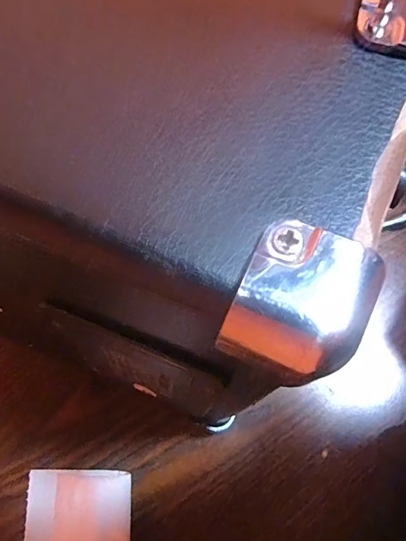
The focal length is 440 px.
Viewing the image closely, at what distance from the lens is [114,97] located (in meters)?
0.139

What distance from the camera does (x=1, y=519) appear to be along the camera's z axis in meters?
0.242

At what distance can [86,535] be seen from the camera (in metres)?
0.238

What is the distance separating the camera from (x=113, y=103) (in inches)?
5.45

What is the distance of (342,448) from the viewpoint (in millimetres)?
279

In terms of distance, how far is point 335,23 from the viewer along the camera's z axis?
0.117m

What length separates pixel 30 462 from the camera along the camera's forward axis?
25.8 cm

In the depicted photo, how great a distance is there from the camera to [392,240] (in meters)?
0.334
